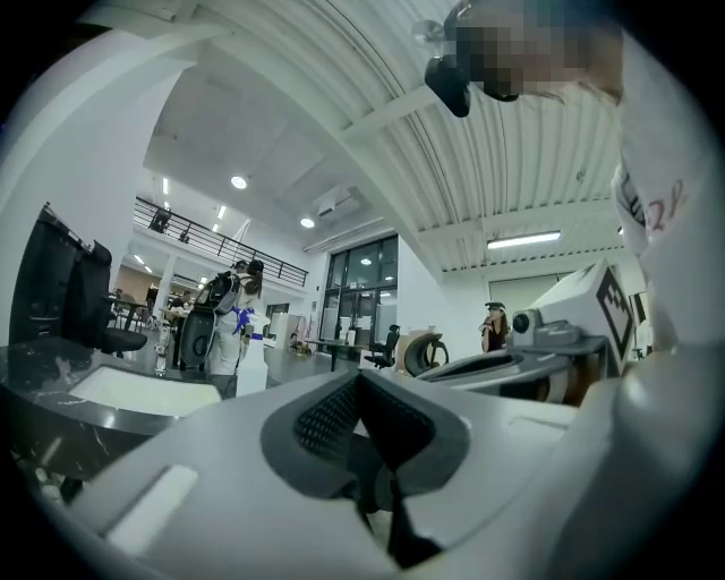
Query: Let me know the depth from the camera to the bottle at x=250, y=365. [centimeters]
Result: 37.4 centimeters
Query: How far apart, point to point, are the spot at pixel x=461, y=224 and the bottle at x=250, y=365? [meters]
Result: 2.866 meters
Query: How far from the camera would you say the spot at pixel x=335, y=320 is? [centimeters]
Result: 642.9 centimeters
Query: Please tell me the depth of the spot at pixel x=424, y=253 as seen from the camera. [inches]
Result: 113.1 inches
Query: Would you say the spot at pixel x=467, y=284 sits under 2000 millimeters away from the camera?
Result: nope
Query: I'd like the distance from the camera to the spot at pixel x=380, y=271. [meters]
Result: 5.848 meters
